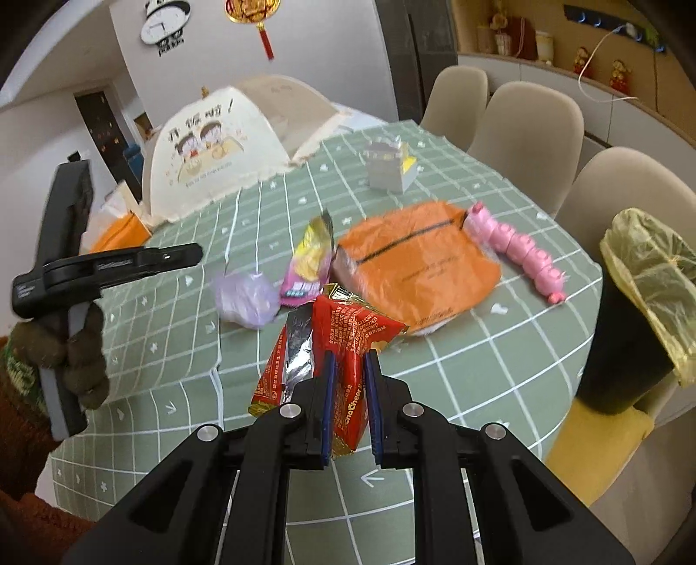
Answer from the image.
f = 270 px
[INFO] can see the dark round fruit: NO.
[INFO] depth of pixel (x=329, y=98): 161.4 cm.
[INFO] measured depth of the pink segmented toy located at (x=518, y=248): 22.9 cm.
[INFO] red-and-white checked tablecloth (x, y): No red-and-white checked tablecloth in view.
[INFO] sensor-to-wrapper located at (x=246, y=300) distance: 25.8 cm.
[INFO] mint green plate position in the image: Mint green plate not found.
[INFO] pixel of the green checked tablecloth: (x=174, y=357)
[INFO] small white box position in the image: (x=387, y=170)
